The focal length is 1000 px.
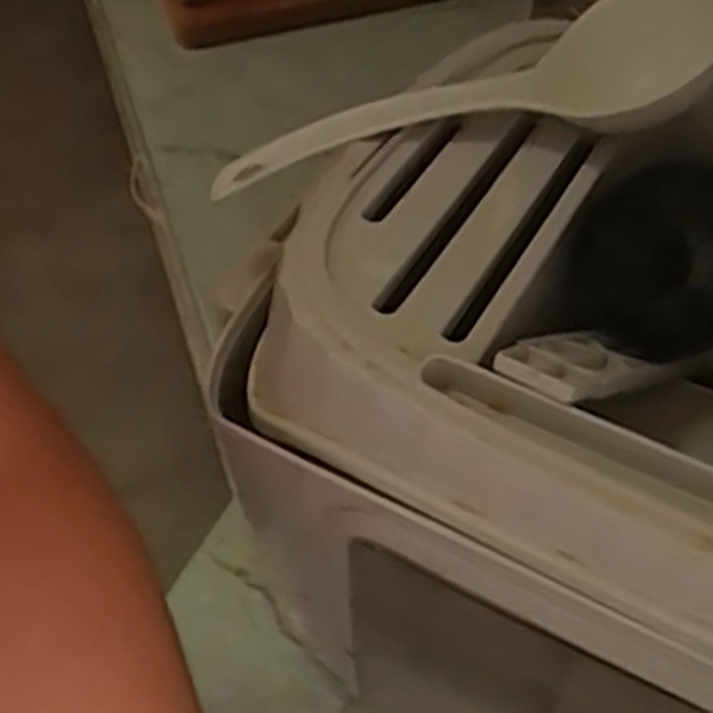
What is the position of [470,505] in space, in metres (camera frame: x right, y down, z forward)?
(0.031, 0.041, 0.272)

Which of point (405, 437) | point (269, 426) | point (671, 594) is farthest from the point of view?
point (269, 426)

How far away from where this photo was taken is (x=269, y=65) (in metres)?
0.772

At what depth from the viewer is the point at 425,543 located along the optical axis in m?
0.288

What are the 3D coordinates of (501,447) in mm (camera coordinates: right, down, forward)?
(38, 24, 263)

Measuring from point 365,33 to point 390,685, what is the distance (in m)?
0.507

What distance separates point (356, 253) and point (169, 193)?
1.358ft

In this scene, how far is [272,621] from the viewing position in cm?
49.2

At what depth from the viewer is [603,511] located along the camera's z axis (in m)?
0.252

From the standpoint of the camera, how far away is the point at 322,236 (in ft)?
1.065

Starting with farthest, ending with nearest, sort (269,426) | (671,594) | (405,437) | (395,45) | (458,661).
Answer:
1. (395,45)
2. (458,661)
3. (269,426)
4. (405,437)
5. (671,594)

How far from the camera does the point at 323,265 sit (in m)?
0.309

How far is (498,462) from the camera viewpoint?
263 millimetres

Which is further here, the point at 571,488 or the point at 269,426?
the point at 269,426

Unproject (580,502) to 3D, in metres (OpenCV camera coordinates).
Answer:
(0.057, 0.037, 0.254)

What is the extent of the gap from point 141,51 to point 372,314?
0.646 m

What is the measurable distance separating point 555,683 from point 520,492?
9.5 cm

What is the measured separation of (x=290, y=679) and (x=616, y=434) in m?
0.267

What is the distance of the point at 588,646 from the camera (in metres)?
0.276

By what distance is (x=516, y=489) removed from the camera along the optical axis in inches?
10.33

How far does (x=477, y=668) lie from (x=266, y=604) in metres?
0.174

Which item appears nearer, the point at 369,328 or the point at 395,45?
the point at 369,328

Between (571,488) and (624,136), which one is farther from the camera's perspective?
(624,136)
